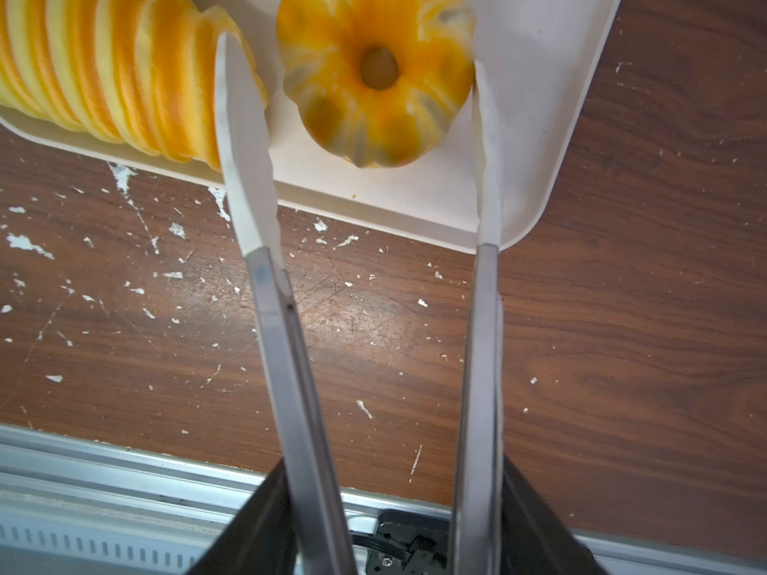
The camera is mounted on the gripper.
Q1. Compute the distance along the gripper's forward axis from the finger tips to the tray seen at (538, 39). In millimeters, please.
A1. 163

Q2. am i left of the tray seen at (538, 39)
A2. Yes.

